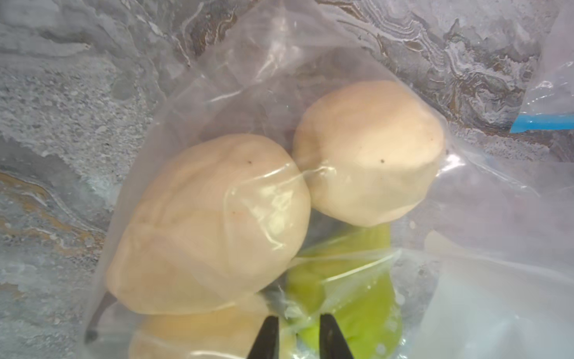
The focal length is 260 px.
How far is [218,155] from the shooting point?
114 millimetres

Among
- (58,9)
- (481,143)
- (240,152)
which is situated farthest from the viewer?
(481,143)

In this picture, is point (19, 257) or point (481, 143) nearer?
point (19, 257)

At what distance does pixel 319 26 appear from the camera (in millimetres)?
166

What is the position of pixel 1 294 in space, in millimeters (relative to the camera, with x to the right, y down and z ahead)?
(-152, 58, 148)

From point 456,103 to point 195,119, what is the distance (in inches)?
7.50

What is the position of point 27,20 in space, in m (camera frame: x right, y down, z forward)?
(-0.127, -0.073, 0.135)

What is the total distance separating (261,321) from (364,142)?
3.75 inches

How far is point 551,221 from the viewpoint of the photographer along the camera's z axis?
0.779ft

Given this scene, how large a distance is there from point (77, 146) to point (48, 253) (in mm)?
58

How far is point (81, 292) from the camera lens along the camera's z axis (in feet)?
0.512

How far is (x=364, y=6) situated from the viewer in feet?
0.558

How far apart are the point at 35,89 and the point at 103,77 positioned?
0.031m

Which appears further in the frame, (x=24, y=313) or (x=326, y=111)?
(x=24, y=313)

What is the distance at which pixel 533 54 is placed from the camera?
20.6 centimetres

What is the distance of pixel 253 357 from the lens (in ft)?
0.242

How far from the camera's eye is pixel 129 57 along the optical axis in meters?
0.146

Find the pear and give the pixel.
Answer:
[349,314]
